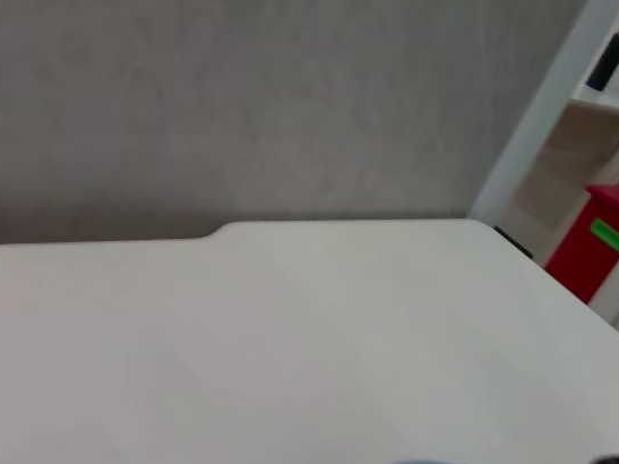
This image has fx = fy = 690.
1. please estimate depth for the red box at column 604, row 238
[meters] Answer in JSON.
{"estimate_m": 1.573}
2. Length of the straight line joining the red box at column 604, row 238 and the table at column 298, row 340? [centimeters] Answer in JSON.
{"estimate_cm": 128.9}
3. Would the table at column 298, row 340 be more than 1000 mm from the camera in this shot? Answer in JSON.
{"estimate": false}
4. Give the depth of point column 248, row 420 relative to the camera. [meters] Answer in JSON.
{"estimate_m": 0.405}
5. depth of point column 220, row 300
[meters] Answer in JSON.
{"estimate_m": 0.483}
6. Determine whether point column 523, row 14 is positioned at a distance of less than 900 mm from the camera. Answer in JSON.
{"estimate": true}
